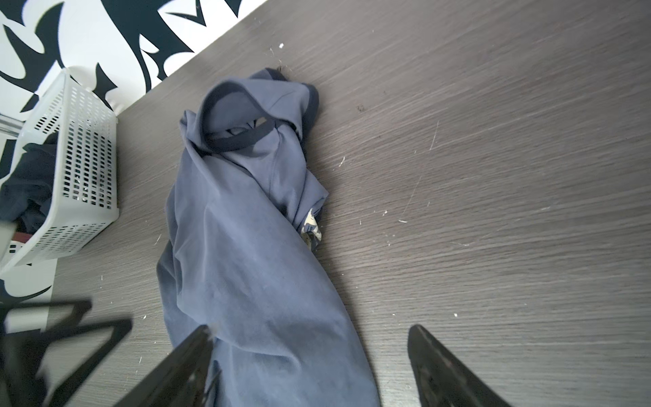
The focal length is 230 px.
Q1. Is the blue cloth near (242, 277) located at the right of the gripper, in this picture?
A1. No

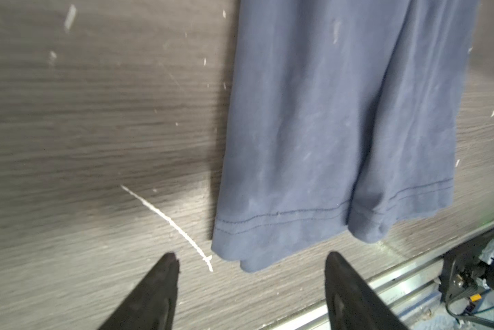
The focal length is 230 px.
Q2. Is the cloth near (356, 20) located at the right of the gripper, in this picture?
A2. Yes

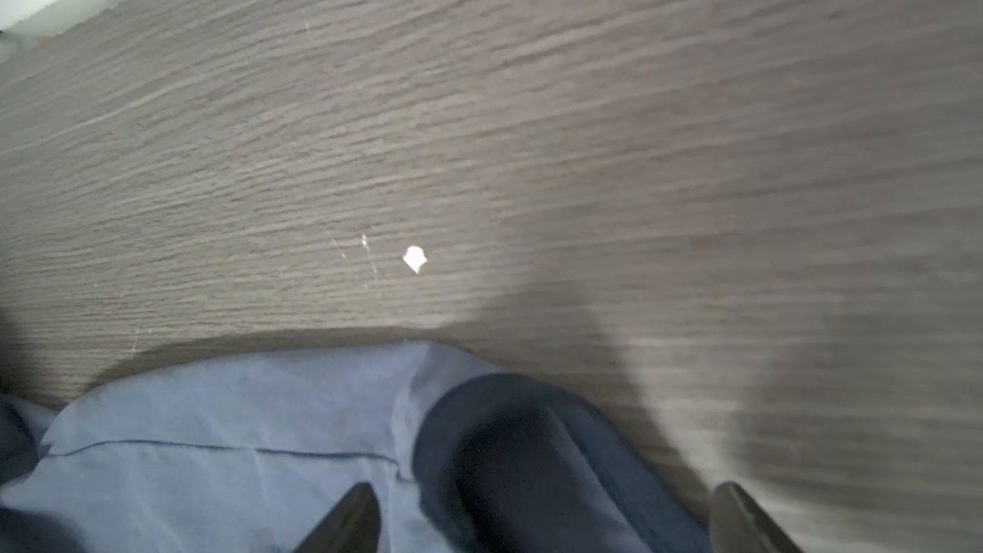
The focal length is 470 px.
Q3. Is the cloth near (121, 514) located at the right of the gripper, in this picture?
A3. No

